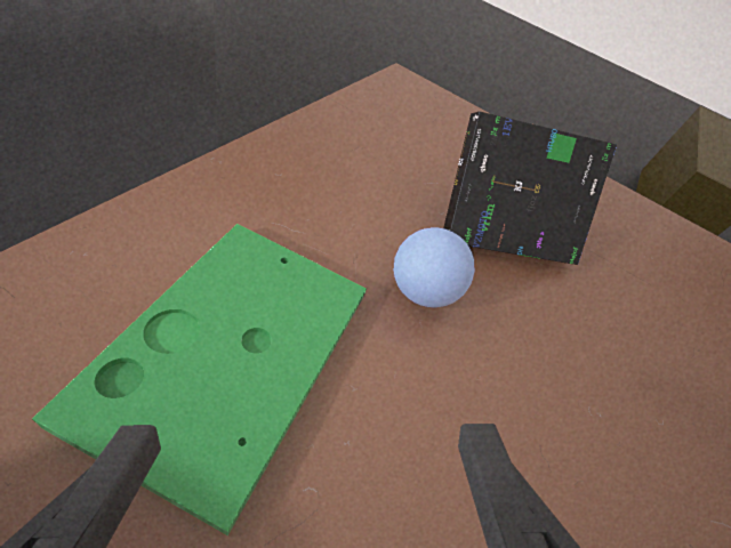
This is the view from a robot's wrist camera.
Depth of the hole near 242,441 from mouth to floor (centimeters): 0.4
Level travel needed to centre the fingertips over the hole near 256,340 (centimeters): 9.7
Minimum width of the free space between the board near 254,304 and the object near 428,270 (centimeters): 2.2
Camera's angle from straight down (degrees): 42
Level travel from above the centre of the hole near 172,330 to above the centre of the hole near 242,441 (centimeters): 7.6
